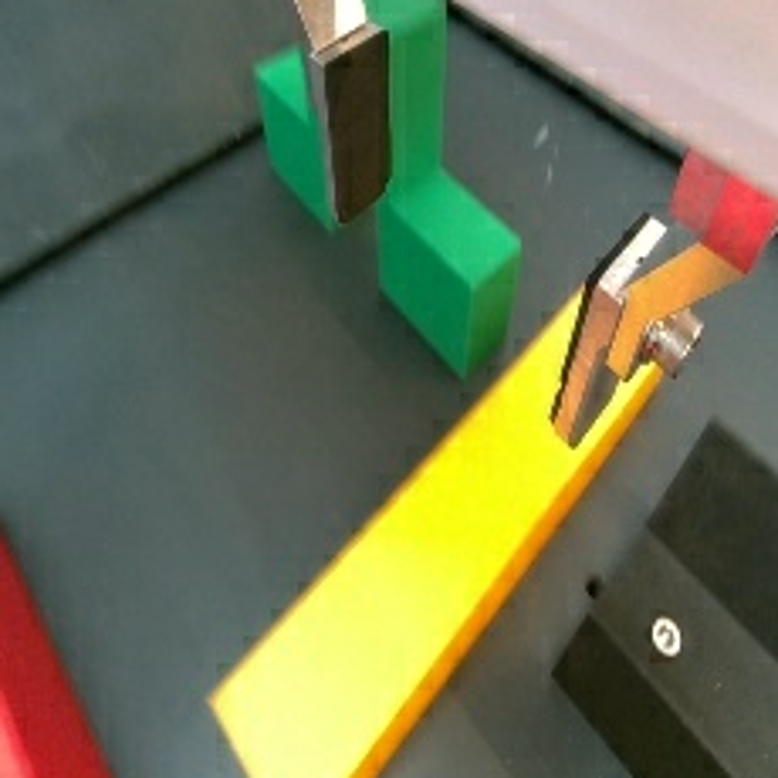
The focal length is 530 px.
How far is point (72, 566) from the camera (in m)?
0.198
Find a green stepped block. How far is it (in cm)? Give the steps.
Pixel: (448, 265)
Opposite edges: (404, 310), (495, 219)
Apparent span = sqrt((495 - 404)^2 + (310 - 219)^2) = 129 px
True span ≈ 5.5 cm
Depth = focal length * true span / apparent span = 530 * 5.5 / 129 = 22.6 cm
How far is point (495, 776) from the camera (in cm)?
17.1
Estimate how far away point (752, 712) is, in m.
0.175
